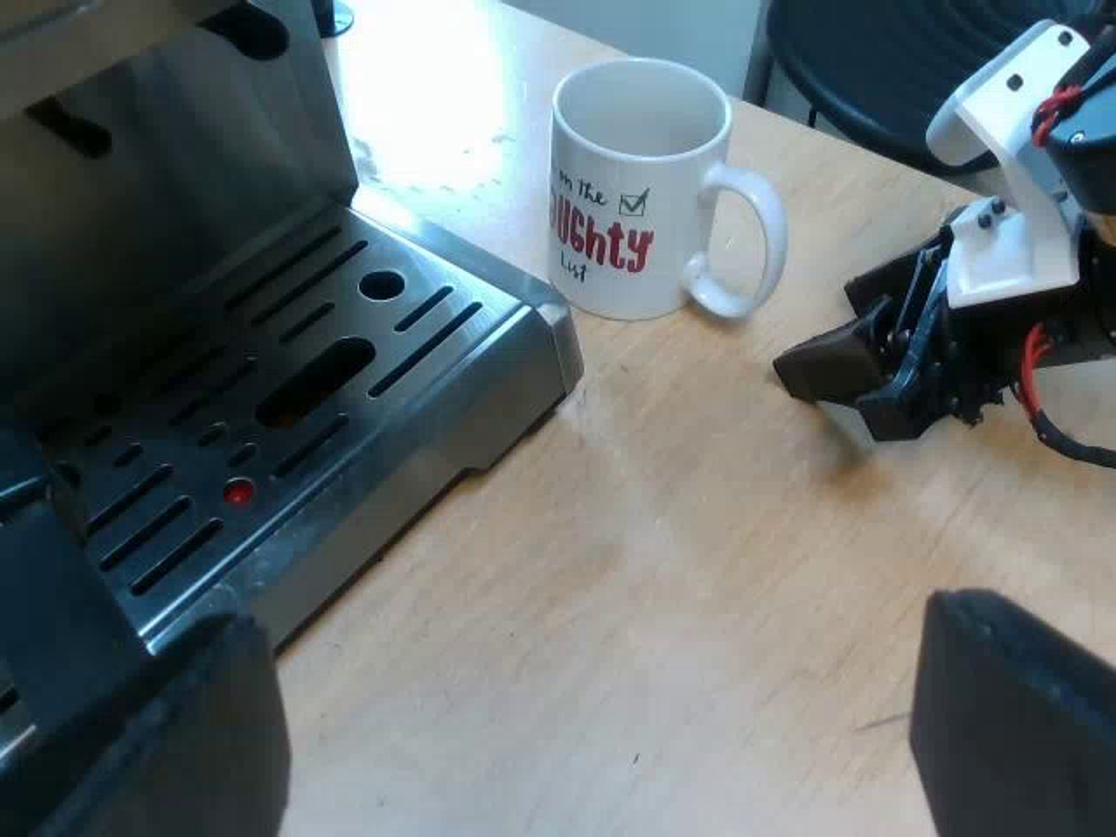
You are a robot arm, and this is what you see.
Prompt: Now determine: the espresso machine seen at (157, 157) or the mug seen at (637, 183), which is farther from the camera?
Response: I'd go with the mug.

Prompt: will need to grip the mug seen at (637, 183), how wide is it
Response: Close to 9.9 cm.

